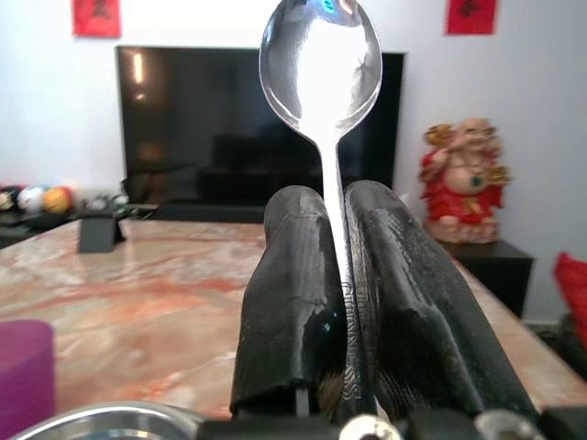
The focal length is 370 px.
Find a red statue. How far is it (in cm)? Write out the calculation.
Pixel: (463, 176)
Endpoints: (464, 121), (464, 241)
Span in the image = 241 - 121 = 120 px
Physical span ~ 43.3 cm
Depth = focal length * physical span / span in the image = 370 * 43.3 / 120 = 133.5 cm
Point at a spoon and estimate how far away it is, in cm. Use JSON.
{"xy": [321, 64], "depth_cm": 11.8}
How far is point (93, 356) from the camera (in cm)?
38.7
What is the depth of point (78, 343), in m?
0.409
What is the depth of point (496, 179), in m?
1.318
